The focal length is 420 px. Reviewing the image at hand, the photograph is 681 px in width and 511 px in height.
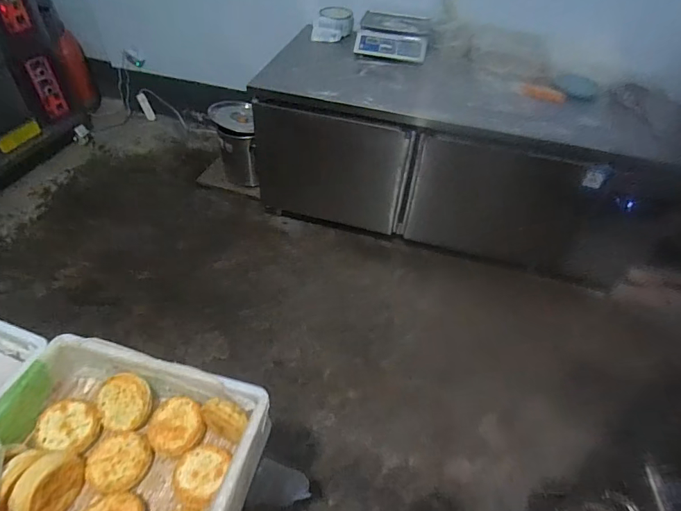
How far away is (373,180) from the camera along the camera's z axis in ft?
7.244

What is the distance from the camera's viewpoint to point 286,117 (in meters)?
2.073

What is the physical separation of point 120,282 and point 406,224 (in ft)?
5.011

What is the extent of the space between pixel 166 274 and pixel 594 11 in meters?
2.348

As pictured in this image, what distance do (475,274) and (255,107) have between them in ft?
4.510

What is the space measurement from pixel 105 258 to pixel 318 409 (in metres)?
1.460

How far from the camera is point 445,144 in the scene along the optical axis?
1.930 m

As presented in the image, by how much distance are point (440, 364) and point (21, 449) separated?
1736mm

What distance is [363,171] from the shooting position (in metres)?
2.200

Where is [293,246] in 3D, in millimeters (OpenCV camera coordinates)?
(-258, -53, 2337)

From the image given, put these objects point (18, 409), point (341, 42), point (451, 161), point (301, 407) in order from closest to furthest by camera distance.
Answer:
point (18, 409) < point (301, 407) < point (451, 161) < point (341, 42)

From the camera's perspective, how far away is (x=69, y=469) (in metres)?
0.678

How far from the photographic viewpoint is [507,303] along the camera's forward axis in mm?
2067

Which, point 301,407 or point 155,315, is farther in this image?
point 155,315

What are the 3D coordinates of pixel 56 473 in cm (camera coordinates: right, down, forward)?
(-43.8, 33.5, 65.8)

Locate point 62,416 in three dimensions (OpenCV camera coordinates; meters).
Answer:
(-0.491, 0.283, 0.752)

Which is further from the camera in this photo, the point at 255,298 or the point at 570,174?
the point at 255,298

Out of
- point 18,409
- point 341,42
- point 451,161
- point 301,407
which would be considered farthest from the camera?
point 341,42

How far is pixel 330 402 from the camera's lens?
1.681 meters

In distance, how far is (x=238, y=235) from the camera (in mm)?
2330

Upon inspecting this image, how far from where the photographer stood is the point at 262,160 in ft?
7.336

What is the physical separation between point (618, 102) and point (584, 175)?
0.529 m

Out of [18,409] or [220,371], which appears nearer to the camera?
[18,409]
